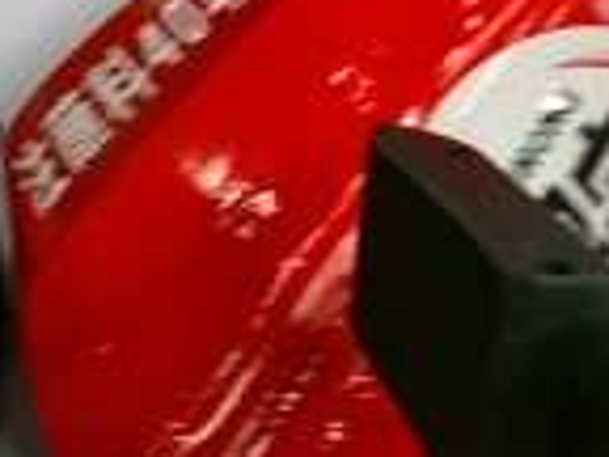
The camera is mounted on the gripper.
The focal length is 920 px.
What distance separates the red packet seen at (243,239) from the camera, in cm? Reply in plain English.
The camera is 11.2 cm from the red packet seen at (243,239).
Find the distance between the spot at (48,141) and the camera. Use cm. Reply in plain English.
Close to 9.5 cm.
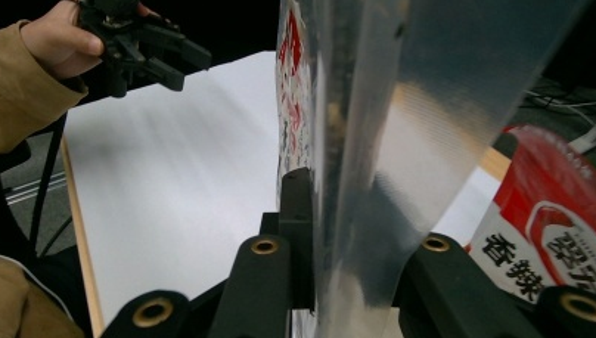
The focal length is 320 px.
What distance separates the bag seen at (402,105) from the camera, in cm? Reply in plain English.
The camera is 4.5 cm from the bag seen at (402,105).
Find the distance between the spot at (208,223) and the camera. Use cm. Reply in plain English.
Close to 40.3 cm.
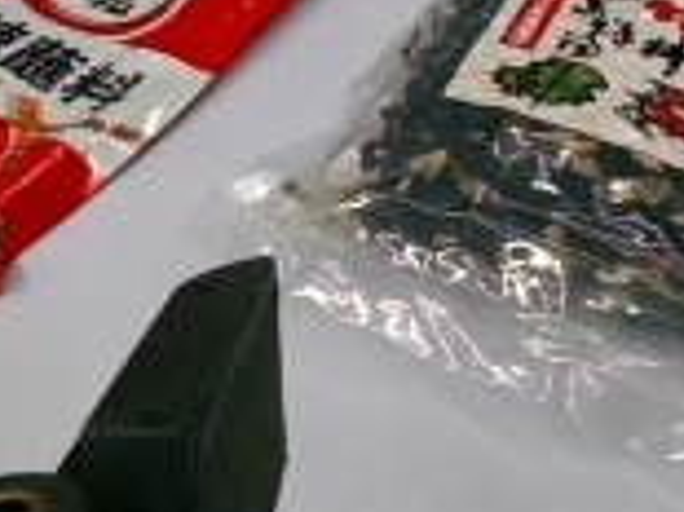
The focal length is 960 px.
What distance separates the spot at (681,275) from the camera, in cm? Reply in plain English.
The camera is 26.3 cm from the spot at (681,275).
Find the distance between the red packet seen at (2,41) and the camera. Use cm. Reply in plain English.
Close to 38.1 cm.
